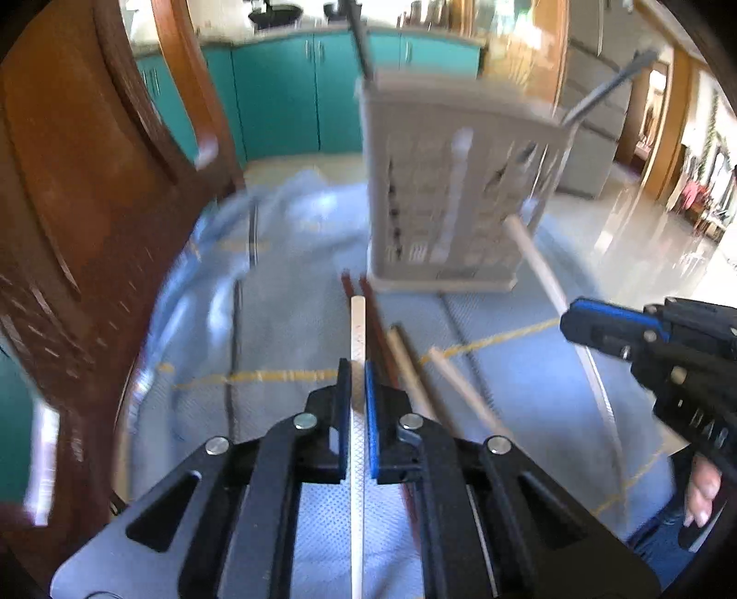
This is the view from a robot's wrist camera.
pixel 407,108 distance to camera (centimetres):
13.2
range to pixel 142,418 (centimetres):
12.3
farther one between pixel 165,220 and pixel 447,252:
pixel 447,252
additional distance pixel 518,278 beyond pixel 399,203 (centimetres):
5.3
pixel 447,252 to pixel 329,333 dist (centimetres):
11.1
